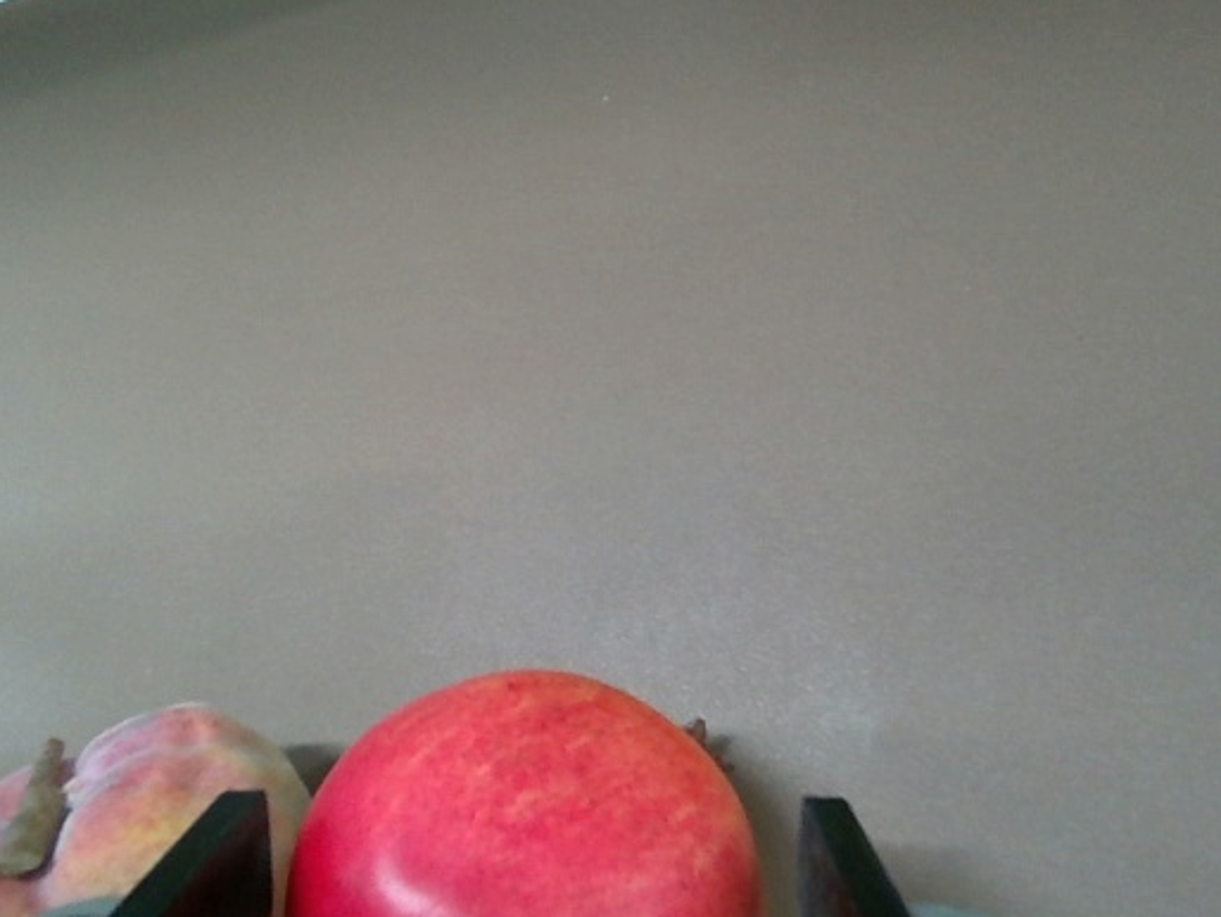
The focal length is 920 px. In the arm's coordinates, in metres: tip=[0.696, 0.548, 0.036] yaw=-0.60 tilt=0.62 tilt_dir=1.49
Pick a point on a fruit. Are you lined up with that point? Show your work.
Fruit: pixel (523, 863)
Where the gripper would land if it went straight down: (544, 818)
Offset right in the image ≈ 0.012 m, ignoring height (the point only appears left of the landing spot because of the viewpoint)
Offset up in the image ≈ -0.009 m
Image right, in the arm's axes = (cos(yaw), sin(yaw)) = (cos(-0.60), sin(-0.60)) = (0.825, -0.565)
Image up, in the arm's axes = (-sin(yaw), cos(yaw)) = (0.565, 0.825)
Move = offset right * image right + offset up * image up = 0.012 * (0.825, -0.565) + (-0.009) * (0.565, 0.825) = (0.005, -0.014) m
New position = tip + move = (0.696, 0.548) + (0.005, -0.014) = (0.701, 0.534) m
Distance to move = sqrt(0.005^2 + (-0.014)^2) = 0.015 m
Lined up (within 0.02 m)? 0.015 < 0.02, so yes
